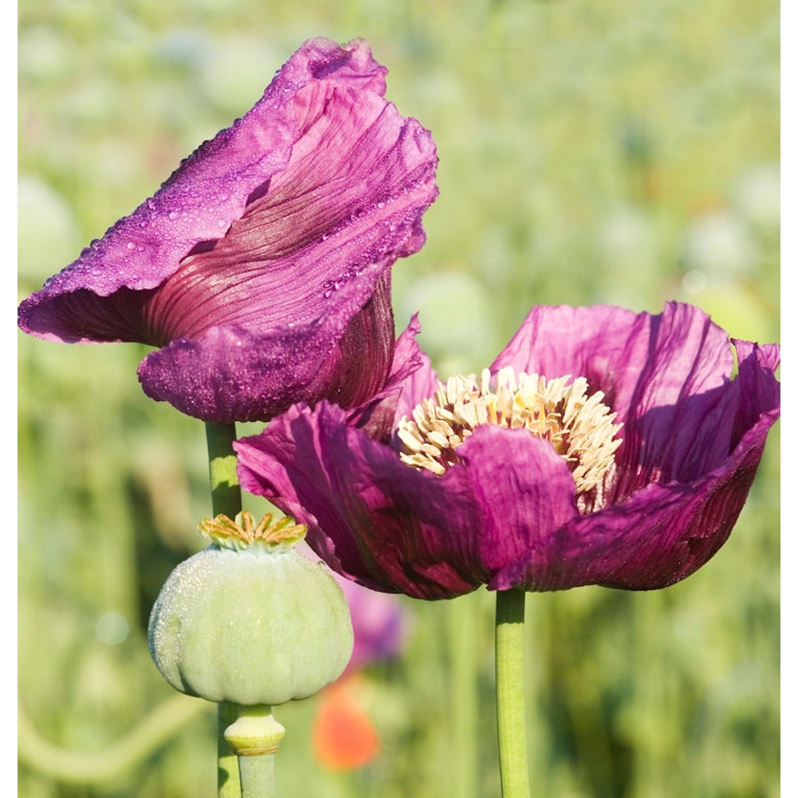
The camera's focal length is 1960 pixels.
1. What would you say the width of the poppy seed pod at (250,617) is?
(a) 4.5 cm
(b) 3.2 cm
b
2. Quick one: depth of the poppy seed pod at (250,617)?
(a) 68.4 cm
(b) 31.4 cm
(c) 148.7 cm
b
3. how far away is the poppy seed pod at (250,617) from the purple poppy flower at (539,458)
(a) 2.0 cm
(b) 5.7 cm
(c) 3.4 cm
b
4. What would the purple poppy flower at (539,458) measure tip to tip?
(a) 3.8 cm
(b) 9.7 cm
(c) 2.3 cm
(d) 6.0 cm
b
